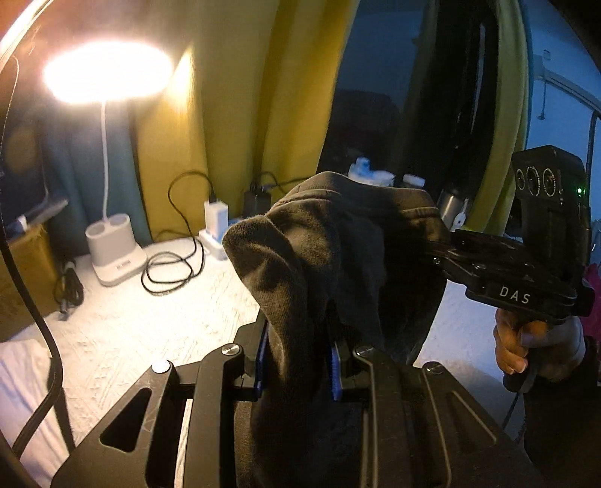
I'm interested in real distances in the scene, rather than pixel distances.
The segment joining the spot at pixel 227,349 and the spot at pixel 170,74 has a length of 0.330 m.
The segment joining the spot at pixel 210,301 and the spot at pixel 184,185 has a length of 0.197 m.
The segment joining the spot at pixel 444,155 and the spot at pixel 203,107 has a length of 1.036 m.
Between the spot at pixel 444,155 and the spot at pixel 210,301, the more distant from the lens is the spot at pixel 444,155.
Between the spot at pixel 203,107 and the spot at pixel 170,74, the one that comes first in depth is the spot at pixel 170,74.
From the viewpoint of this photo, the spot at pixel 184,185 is 0.342 m away.
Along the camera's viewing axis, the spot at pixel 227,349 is 0.080 m out.
